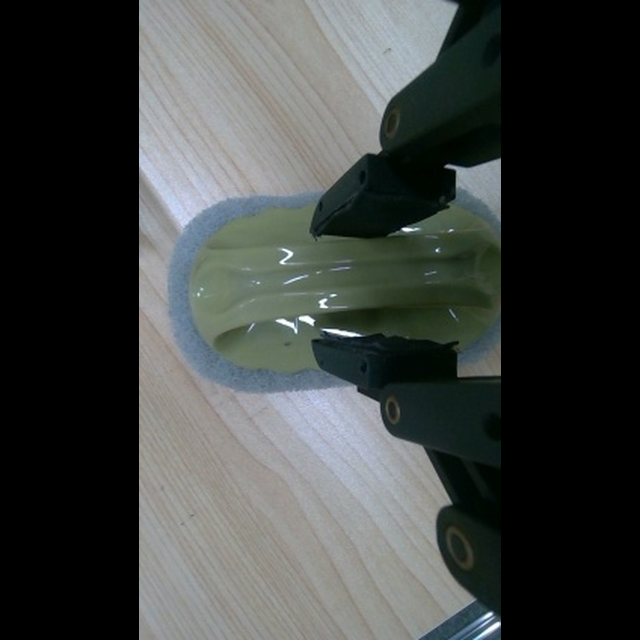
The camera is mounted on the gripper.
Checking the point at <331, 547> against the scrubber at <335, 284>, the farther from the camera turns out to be the point at <331, 547>.
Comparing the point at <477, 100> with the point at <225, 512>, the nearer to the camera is the point at <477, 100>.
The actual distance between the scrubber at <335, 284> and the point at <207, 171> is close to 4.1 inches.
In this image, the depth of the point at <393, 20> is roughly 5.8 inches.
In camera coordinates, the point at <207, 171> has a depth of 6.0 inches.
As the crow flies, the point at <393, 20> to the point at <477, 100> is 5.7 inches.
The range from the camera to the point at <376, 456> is 5.9 inches.
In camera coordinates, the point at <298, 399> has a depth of 6.0 inches.
